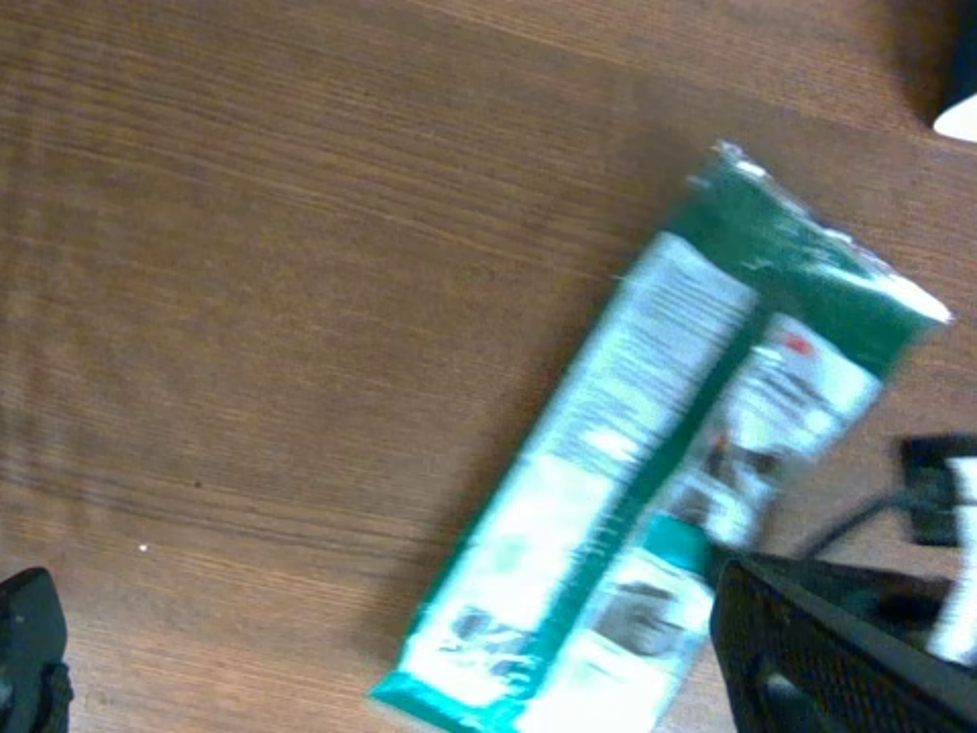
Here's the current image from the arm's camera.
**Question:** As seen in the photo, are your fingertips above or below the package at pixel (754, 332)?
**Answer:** The fingertips appear below the package at pixel (754, 332) in the photo.

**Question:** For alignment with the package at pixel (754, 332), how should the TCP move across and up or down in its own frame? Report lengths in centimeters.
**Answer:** Go 17.5 centimeters to the right and 5.3 centimeters down.

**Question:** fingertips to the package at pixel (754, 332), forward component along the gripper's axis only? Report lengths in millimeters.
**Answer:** Approx. 224 millimeters.

